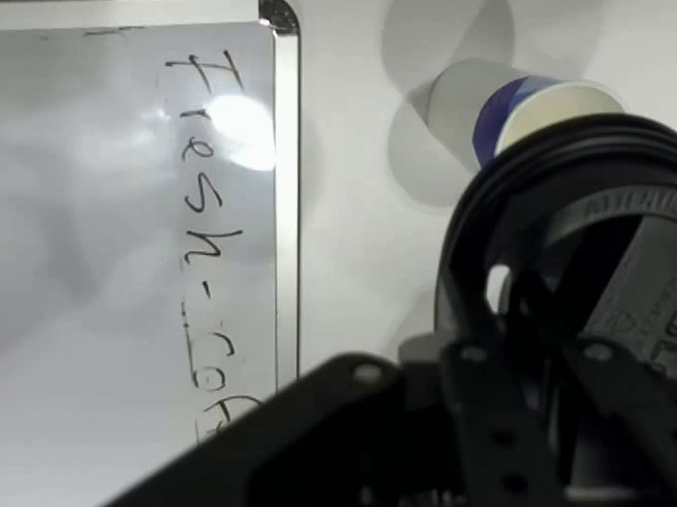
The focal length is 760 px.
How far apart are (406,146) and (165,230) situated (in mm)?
135

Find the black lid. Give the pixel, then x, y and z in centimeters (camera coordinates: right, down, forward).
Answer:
[667,288], at (7.7, 0.8, 17.7)

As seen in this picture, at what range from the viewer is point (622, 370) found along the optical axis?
0.122 meters

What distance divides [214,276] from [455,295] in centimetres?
26.6

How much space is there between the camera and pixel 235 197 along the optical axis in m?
0.388

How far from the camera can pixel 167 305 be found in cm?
40.3

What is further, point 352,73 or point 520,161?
point 352,73

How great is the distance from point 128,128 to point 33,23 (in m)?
0.060

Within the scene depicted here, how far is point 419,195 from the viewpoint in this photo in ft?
1.404

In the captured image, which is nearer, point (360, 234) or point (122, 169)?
point (122, 169)

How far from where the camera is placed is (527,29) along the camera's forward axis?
0.403 meters

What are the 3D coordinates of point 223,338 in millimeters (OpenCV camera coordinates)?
(-64, 47, 424)

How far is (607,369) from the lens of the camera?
0.123 m

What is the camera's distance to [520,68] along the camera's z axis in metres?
0.412

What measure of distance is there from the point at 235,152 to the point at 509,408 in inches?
11.46

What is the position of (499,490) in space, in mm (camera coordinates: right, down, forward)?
(19, 27, 88)

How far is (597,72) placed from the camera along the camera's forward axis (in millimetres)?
431

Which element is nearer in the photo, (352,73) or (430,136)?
(352,73)

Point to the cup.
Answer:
(465, 107)
